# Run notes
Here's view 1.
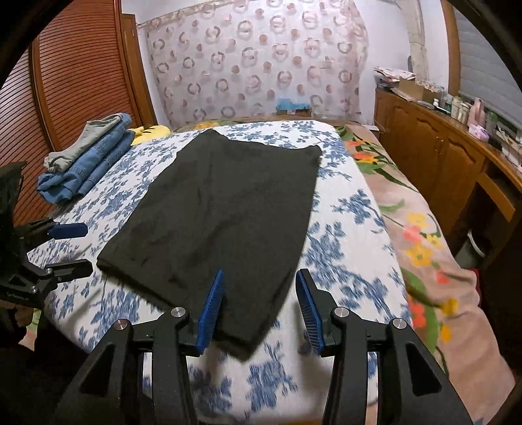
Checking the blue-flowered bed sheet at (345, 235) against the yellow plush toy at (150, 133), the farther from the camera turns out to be the yellow plush toy.
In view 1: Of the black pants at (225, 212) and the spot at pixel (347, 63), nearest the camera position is the black pants at (225, 212).
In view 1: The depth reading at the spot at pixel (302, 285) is 4.1 inches.
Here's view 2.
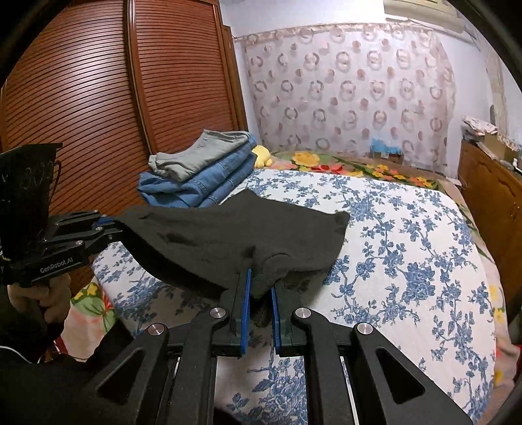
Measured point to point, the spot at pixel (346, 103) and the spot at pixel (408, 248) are 77.1 inches apart.
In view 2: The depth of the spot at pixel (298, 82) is 67.5 inches.
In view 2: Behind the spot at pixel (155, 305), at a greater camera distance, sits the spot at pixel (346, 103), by 54.9 inches.
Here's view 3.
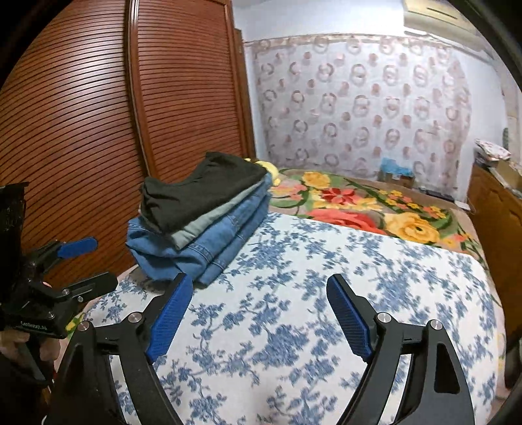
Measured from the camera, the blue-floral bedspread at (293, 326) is 8.7 inches away.
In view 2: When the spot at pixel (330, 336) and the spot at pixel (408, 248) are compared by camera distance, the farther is the spot at pixel (408, 248).
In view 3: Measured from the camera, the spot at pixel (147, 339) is 2.3 inches away.
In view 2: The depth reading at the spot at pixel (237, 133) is 18.6 inches.
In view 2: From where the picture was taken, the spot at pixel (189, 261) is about 5.9 inches away.
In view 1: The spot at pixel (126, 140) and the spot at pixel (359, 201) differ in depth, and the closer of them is the spot at pixel (359, 201).
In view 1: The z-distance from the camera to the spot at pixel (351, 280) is 5.8 inches.
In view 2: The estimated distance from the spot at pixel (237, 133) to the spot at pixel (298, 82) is 71.6 inches.
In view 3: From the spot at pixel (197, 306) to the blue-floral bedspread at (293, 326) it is 5.3 inches.
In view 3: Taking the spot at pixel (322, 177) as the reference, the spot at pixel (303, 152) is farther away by 30.4 inches.
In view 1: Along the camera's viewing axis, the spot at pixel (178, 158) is 11.8 inches out.
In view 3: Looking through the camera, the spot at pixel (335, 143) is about 71.7 inches away.
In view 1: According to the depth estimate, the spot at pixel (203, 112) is 76.3 inches from the camera.
